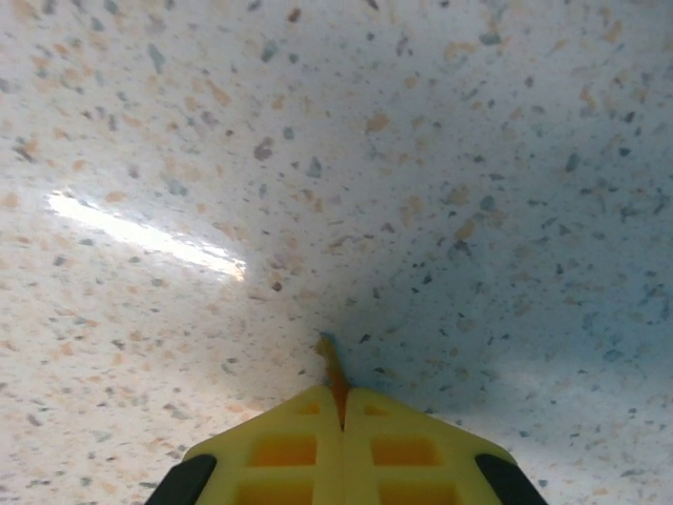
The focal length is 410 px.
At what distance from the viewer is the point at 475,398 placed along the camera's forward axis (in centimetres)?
9.4

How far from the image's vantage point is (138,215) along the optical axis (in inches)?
3.19

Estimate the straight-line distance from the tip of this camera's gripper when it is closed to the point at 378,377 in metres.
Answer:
0.01

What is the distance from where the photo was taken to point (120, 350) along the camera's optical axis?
94 millimetres

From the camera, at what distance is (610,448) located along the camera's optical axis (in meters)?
0.10

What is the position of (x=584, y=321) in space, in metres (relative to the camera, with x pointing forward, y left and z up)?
(0.085, -0.051, -0.014)

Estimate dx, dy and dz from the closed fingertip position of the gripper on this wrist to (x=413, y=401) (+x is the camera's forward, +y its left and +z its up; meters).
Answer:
(0.002, -0.016, 0.001)

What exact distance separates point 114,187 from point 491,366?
8.7 cm

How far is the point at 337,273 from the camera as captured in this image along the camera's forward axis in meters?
0.08

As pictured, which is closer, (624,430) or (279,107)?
(279,107)

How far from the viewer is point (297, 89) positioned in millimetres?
71

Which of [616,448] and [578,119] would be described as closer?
[578,119]

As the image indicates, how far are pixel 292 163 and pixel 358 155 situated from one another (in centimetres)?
1.2

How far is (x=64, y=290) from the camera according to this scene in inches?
3.48

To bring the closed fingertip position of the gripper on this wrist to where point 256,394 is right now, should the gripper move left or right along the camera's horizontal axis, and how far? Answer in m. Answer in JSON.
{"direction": "left", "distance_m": 0.021}

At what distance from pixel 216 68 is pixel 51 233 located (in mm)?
49

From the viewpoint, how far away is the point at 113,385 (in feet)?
0.32

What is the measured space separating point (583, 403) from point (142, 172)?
107 millimetres

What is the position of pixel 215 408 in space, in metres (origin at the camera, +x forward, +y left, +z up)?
(0.099, 0.030, -0.037)

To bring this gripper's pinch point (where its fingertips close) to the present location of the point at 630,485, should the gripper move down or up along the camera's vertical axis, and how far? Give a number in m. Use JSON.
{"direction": "down", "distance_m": 0.023}

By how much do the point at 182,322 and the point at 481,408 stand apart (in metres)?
0.07

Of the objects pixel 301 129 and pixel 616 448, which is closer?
pixel 301 129

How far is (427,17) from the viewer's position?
0.07 meters

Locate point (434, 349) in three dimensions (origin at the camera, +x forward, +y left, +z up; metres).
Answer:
(0.090, -0.021, -0.020)
